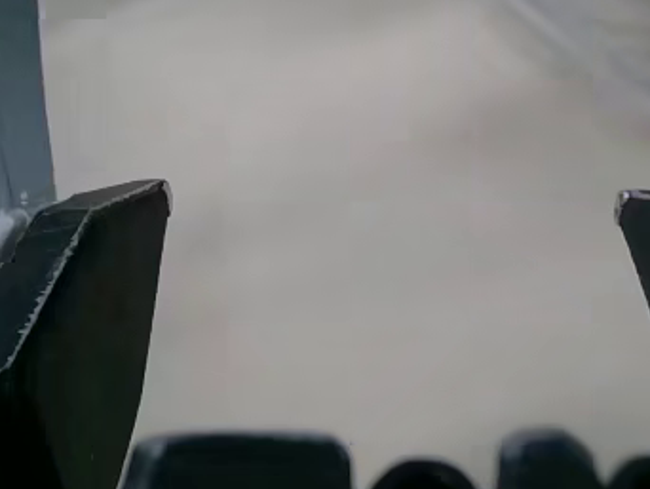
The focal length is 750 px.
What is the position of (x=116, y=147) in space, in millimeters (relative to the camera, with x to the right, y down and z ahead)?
(-66, -31, 237)

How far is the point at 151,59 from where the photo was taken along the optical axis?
0.26 metres

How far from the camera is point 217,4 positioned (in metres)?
0.26

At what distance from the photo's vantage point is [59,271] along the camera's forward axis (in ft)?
0.22

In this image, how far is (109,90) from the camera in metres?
0.25

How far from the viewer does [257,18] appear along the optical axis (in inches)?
9.91

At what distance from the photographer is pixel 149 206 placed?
9.5 cm

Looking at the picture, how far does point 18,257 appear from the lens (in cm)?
6.9

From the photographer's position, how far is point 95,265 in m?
0.07

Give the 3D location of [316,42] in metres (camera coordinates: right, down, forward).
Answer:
(-0.003, -0.065, 0.237)

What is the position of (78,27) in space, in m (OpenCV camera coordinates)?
(-0.092, -0.081, 0.276)

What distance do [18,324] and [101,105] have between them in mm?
201

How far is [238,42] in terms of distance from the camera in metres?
0.25

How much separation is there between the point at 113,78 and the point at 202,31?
3.5cm
